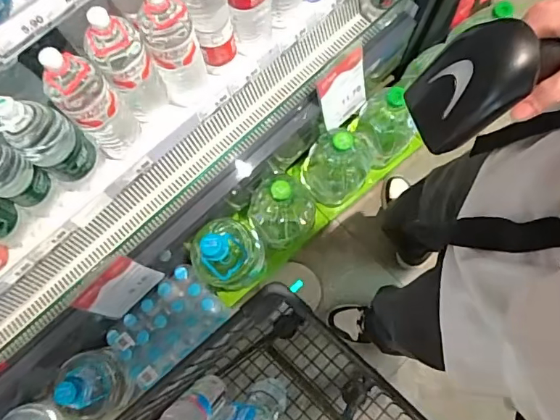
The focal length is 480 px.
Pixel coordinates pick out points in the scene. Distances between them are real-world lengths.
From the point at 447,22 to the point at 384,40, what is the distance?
10.02 inches

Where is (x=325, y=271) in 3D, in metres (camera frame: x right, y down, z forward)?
(0.131, 0.177, 1.378)

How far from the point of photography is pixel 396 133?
4.537ft

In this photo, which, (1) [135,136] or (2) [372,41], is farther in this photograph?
(2) [372,41]

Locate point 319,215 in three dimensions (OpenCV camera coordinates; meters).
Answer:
(0.110, 0.015, 1.324)

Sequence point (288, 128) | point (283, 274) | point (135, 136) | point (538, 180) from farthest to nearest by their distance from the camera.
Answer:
1. point (283, 274)
2. point (288, 128)
3. point (135, 136)
4. point (538, 180)

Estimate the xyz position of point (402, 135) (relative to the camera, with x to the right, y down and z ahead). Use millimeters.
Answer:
(355, -216, 1383)

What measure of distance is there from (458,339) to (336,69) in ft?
2.410

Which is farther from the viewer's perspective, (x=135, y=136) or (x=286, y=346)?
(x=135, y=136)

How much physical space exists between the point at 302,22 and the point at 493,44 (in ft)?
2.834

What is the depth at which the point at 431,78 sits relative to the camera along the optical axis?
0.365 meters

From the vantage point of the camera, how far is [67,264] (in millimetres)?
1066

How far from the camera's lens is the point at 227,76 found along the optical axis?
1091 mm

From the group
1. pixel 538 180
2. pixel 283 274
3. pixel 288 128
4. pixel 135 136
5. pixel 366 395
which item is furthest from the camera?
pixel 283 274

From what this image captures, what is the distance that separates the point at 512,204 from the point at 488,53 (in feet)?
0.556

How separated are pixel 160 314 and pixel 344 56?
75.2 cm

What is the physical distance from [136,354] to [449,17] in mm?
1198

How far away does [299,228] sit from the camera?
4.335 feet

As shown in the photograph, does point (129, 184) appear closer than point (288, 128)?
Yes

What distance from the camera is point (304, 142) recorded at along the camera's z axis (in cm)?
131.9

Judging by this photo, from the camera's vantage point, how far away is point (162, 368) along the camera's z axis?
1.103 meters

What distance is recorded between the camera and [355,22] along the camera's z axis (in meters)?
1.195

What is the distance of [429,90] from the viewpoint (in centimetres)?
36.6
